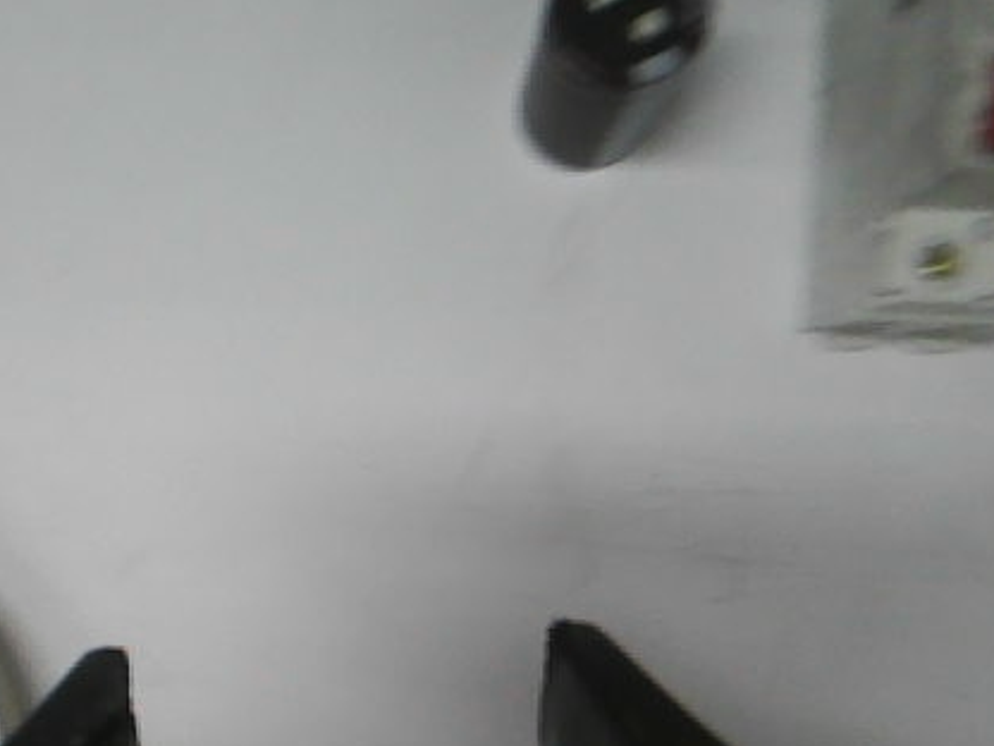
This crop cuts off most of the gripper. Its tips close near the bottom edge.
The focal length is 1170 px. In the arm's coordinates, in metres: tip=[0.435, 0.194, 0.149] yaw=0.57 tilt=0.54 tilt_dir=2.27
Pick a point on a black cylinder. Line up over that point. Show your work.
Black cylinder: pixel (627, 5)
Going straight down, the gripper lands at: (402, 670)
Error right in the picture ≈ 0.044 m
Error up in the picture ≈ 0.118 m
Picture right, in the arm's axes = (cos(yaw), sin(yaw)) = (cos(0.57), sin(0.57)) = (0.842, 0.540)
Picture up, in the arm's axes = (-sin(yaw), cos(yaw)) = (-0.540, 0.842)
Move = error right · picture right + error up · picture up = 0.044 · (0.842, 0.540) + 0.118 · (-0.540, 0.842) = (-0.027, 0.123) m
Target = tip + move = (0.435, 0.194) + (-0.027, 0.123) = (0.408, 0.317) m
Distance to move = √((-0.027)² + 0.123²) = 0.126 m
Already lined up (within 0.02 m)? 0.126 ≥ 0.02, so no
